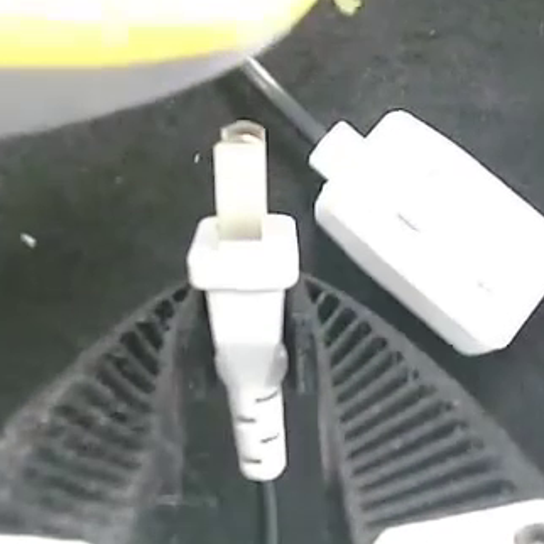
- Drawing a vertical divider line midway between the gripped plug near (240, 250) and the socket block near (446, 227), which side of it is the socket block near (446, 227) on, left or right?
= right
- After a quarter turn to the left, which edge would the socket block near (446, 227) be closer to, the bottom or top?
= top
